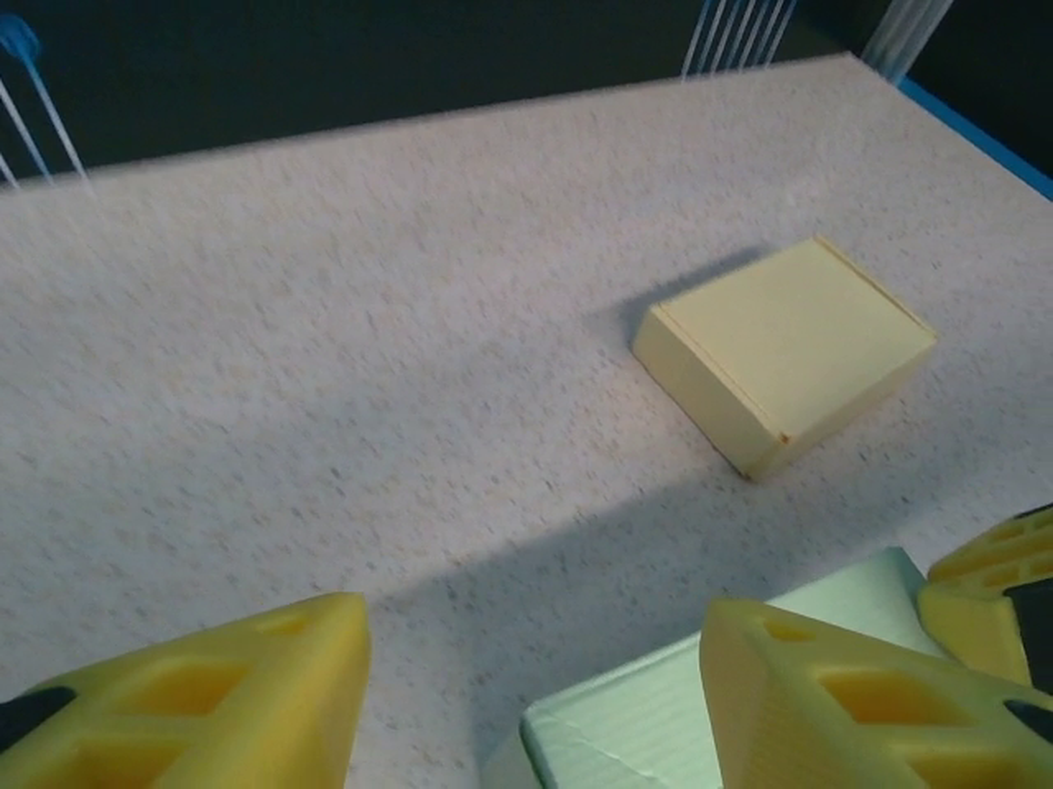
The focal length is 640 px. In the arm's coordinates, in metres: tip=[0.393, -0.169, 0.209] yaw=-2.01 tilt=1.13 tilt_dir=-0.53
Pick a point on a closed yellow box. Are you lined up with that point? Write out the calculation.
Closed yellow box: pixel (787, 347)
Where the gripper would land if it went straight down: (448, 784)
Gap right in the image ≈ 0.168 m
Gap up in the image ≈ 0.209 m
Image right, in the arm's axes = (cos(yaw), sin(yaw)) = (cos(-2.01), sin(-2.01)) = (-0.425, -0.905)
Image up, in the arm's axes = (-sin(yaw), cos(yaw)) = (0.905, -0.425)
Move = gap right * image right + gap up * image up = 0.168 * (-0.425, -0.905) + 0.209 * (0.905, -0.425) = (0.118, -0.241) m
Target = tip + move = (0.393, -0.169) + (0.118, -0.241) = (0.511, -0.410) m
Length of the move = sqrt(0.118^2 + (-0.241)^2) = 0.268 m
Lined up (within 0.02 m)? 0.268 >= 0.02, so no
